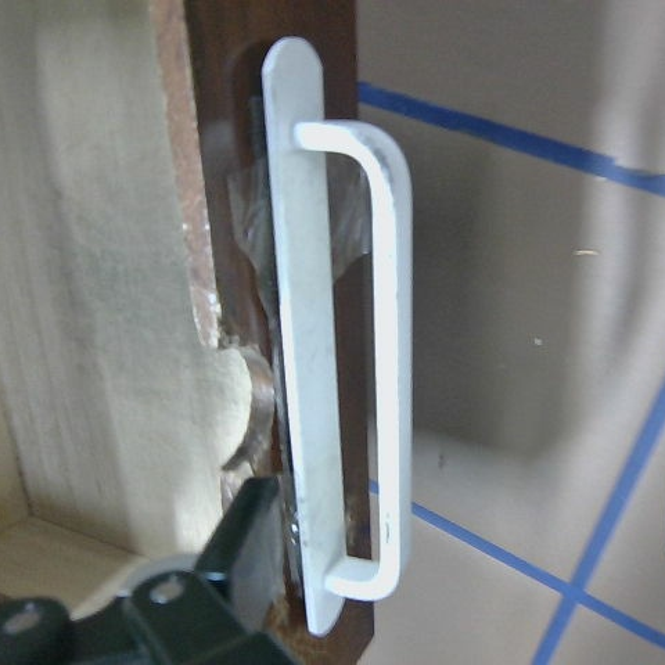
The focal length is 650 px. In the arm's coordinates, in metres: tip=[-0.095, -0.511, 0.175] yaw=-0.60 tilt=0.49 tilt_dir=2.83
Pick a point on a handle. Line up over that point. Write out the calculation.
Handle: pixel (299, 135)
Going straight down, the gripper lands at: (628, 299)
Offset right in the image ≈ -0.057 m
Offset up in the image ≈ 0.082 m
Image right, in the arm's axes = (cos(yaw), sin(yaw)) = (cos(-0.60), sin(-0.60)) = (0.825, -0.565)
Image up, in the arm's axes = (-sin(yaw), cos(yaw)) = (0.565, 0.825)
Move = offset right × image right + offset up × image up = -0.057 × (0.825, -0.565) + 0.082 × (0.565, 0.825) = (-0.001, 0.100) m
Goal = tip + move = (-0.095, -0.511) + (-0.001, 0.100) = (-0.096, -0.411) m
Distance to move = √((-0.001)² + 0.100²) = 0.100 m
Lined up to begin with (within 0.02 m)? 0.100 ≥ 0.02, so no
